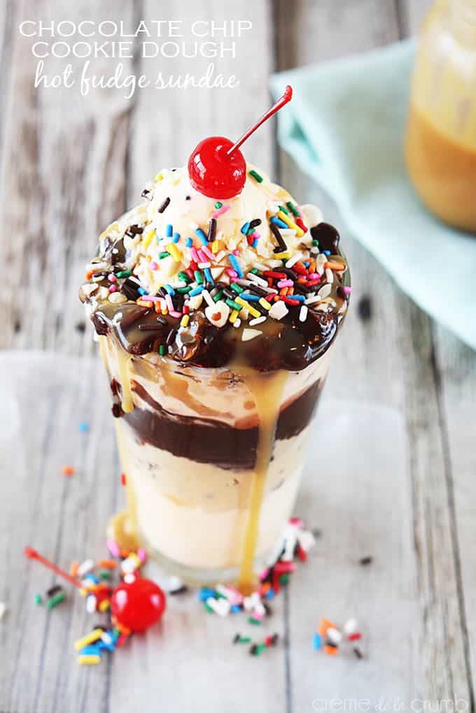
**Question:** the cookie dough ice cream, width
(in cm)
**Answer:** 6.8

**Question:** how big is the cookie dough ice cream lengthwise
(in cm)
**Answer:** 12.6

**Question:** How big is the maraschino cherry at <123, 597> along its longest side (cm)?
**Answer:** 5.3

